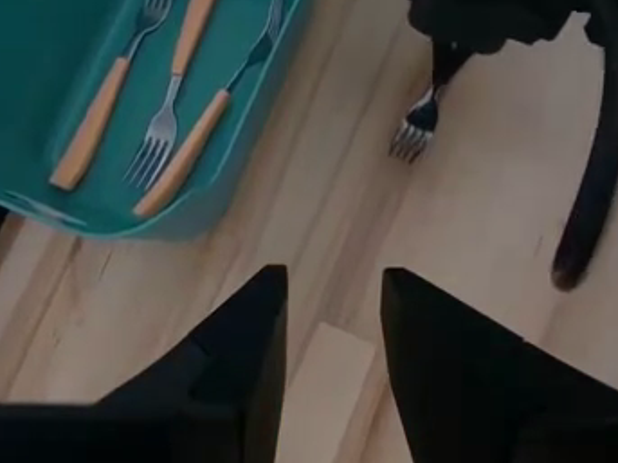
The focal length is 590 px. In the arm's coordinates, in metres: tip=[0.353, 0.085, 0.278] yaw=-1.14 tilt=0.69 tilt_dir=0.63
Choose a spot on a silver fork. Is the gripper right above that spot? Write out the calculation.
Silver fork: pixel (418, 125)
Where the gripper would land: (381, 366)
Gap right in the image ≈ 0.035 m
Gap up in the image ≈ 0.161 m
Image right, in the arm's axes = (cos(yaw), sin(yaw)) = (cos(-1.14), sin(-1.14)) = (0.418, -0.909)
Image up, in the arm's axes = (-sin(yaw), cos(yaw)) = (0.909, 0.418)
Move = gap right × image right + gap up × image up = 0.035 × (0.418, -0.909) + 0.161 × (0.909, 0.418) = (0.161, 0.035) m
New position = tip + move = (0.353, 0.085) + (0.161, 0.035) = (0.514, 0.120) m
Distance to move = √(0.161² + 0.035²) = 0.165 m
Lined up (within 0.02 m)? 0.165 ≥ 0.02, so no
